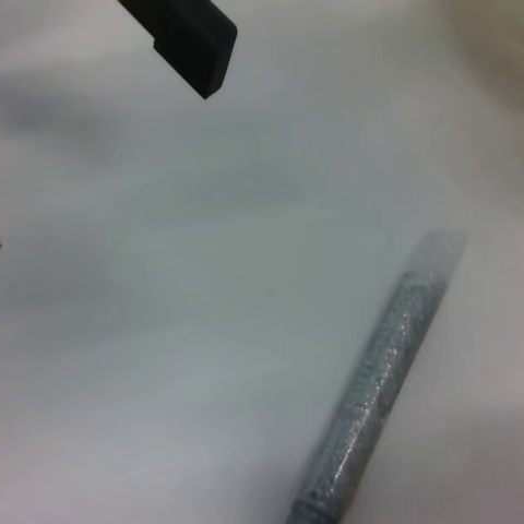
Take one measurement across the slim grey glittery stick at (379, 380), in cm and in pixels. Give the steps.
Actual span ≈ 1.5 cm
Opposite edges: (353, 369), (400, 390)
Span in the image = √((400 − 353)² + (390 − 369)²) = 51 px
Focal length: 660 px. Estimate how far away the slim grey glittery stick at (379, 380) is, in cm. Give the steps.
Distance = focal length × actual span ÷ span in the image = 660 × 1.5 ÷ 51 = 19.4 cm
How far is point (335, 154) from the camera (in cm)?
23.5
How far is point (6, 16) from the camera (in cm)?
25.3
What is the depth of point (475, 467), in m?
0.198
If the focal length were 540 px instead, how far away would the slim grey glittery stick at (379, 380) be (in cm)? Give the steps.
Distance = focal length × actual span ÷ span in the image = 540 × 1.5 ÷ 51 = 15.9 cm
